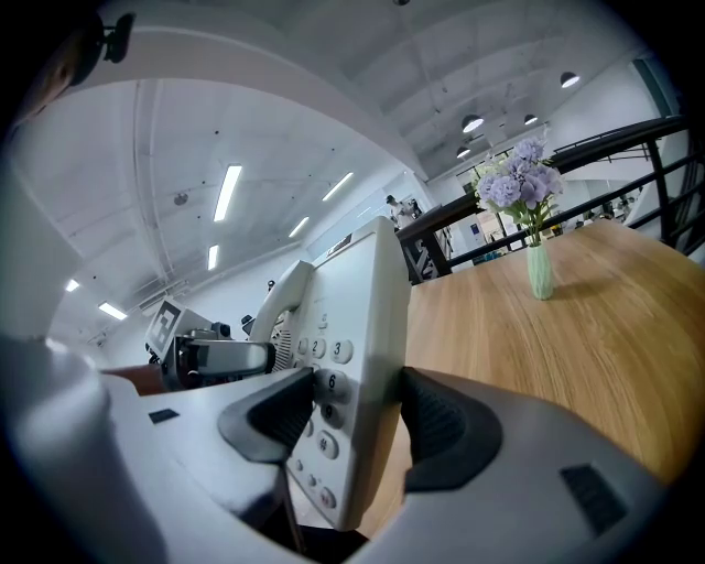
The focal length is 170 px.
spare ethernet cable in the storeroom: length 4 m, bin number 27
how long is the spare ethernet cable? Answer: The spare ethernet cable is 4 m long.
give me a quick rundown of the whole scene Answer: A gripper is holding a white corded phone with a number keypad near a wooden table. A pale green vase of purple flowers stands on the table beside a black railing. Behind that is a bright white room with ceiling lights, and another gripper-like device with a square marker is off to the left.
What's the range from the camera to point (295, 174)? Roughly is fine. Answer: ~12 feet
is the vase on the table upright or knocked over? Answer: The vase is standing upright.
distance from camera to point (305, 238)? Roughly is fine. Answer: ~20 feet
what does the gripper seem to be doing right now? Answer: It seems to be gripping and handling a white desk phone.
